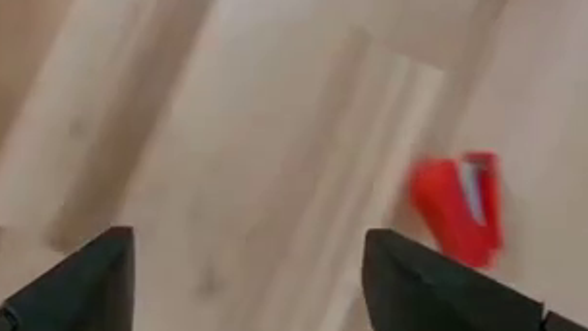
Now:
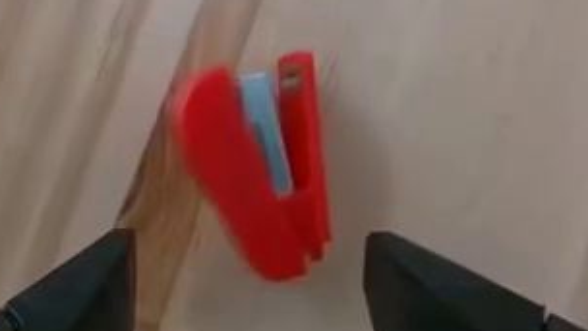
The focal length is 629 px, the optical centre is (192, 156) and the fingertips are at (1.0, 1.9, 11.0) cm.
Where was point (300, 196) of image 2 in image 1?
[488, 225]
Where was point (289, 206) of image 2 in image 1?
[482, 229]
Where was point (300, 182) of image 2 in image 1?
[488, 218]
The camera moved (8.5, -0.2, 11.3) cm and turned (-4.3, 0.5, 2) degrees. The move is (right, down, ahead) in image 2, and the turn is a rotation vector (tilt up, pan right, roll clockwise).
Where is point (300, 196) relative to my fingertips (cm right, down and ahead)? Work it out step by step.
Match in image 1: (488, 225)
Lens distortion: small
With the camera's turn undone = (488, 225) rotated by (4.3, -0.5, -2) degrees = (481, 167)
Parallax in x = 481 - 300 = 181 px
Pixels from centre = 481 - 192 = 289 px
Depth = (focal length * move right - pixels from centre * move ahead) / parallax = (629 * 8.5 - 289 * 11.3) / 181 = (5346.5 - 3265.7) / 181 = 2080.8 / 181 = 11.5 cm
Right of the camera = (x - centre x) * depth / focal length = (300 - 192) * 11.5 / 629 = 2.0 cm
Down from the camera = (y - centre y) * depth / focal length = (196 - 156) * 11.5 / 629 = 0.7 cm
Offset = (right, down, depth) - fingertips = (2.0, 0.7, 11.5) - (1.0, 1.9, 11.0) = (1.0, -1.2, 0.5) cm
Would closing now pinch that exact spot? maybe
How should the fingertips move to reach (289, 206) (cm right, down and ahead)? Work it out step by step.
Match in image 1: (482, 229)
Lens distortion: small
With the camera's turn undone = (482, 229) rotated by (4.3, -0.5, -2) degrees = (475, 171)
Parallax in x = 475 - 289 = 186 px
Pixels from centre = 475 - 192 = 283 px
Depth = (focal length * move right - pixels from centre * move ahead) / parallax = (629 * 8.5 - 283 * 11.3) / 186 = (5346.5 - 3197.9) / 186 = 2148.6 / 186 = 11.6 cm
Right of the camera = (x - centre x) * depth / focal length = (289 - 192) * 11.6 / 629 = 1.8 cm
Down from the camera = (y - centre y) * depth / focal length = (206 - 156) * 11.6 / 629 = 0.9 cm
Offset = (right, down, depth) - fingertips = (1.8, 0.9, 11.6) - (1.0, 1.9, 11.0) = (0.8, -1.0, 0.6) cm
Would closing now pinch that exact spot? maybe
